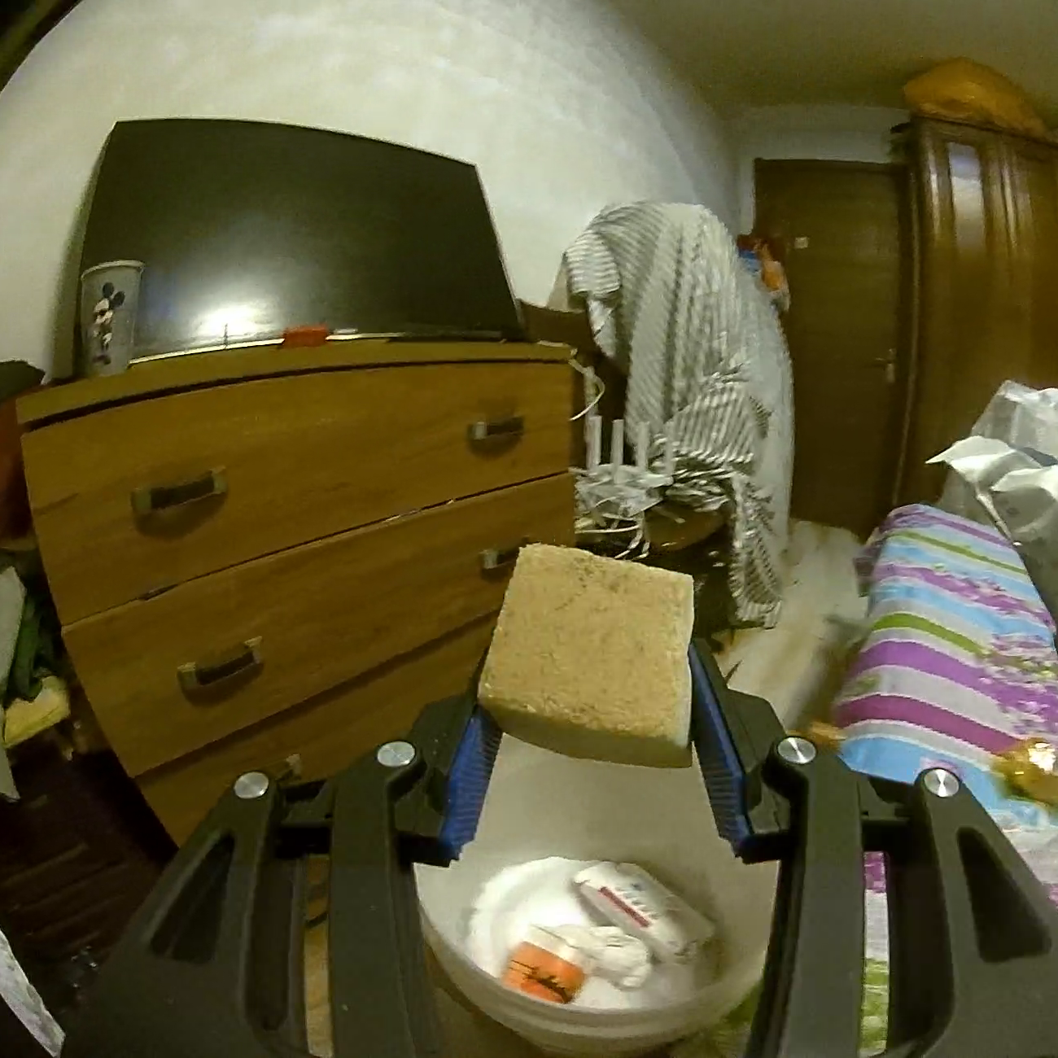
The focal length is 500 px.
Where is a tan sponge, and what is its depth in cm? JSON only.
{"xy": [591, 656], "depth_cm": 9.1}
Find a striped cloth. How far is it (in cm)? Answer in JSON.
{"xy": [692, 391], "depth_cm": 125.9}
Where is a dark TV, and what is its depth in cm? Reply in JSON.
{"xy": [294, 237], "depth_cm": 55.0}
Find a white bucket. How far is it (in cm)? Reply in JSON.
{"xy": [725, 904], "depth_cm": 31.7}
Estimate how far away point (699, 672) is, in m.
0.095
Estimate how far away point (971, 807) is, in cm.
5.2
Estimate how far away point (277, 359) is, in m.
0.382
